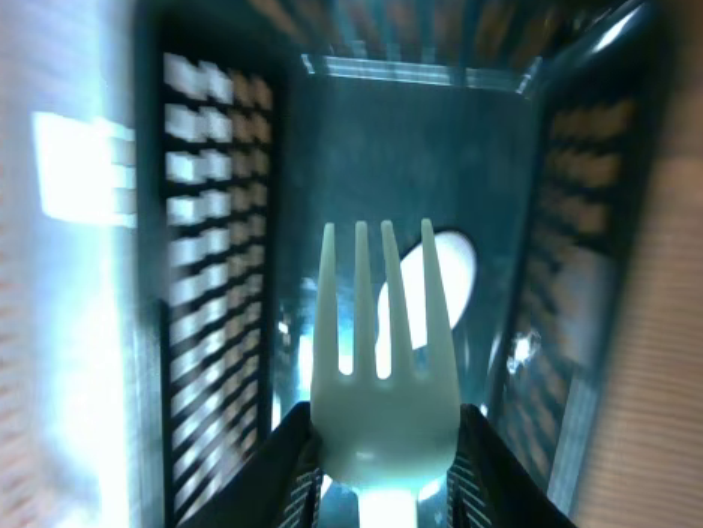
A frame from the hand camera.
[request] What's the depth of pixel (267,252) in this frame?
[reply] roughly 8.2 inches
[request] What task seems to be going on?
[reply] The gripper seems to be putting a fork into a basket or taking it out.
[request] The fork at (385,420) and pixel (311,246): distance?
[reply] roughly 5.2 inches
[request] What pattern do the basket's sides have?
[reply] A grid of small openings
[request] distance from camera to pixel (624,123)?
[reply] roughly 7.1 inches
[request] Give me the depth of the fork at (385,420).
[reply] roughly 3.4 inches
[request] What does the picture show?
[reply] A gripper holds a pale plastic fork over a dark basket with a white, rounded object inside.
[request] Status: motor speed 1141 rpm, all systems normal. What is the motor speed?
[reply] The motor speed is 1141 rpm.
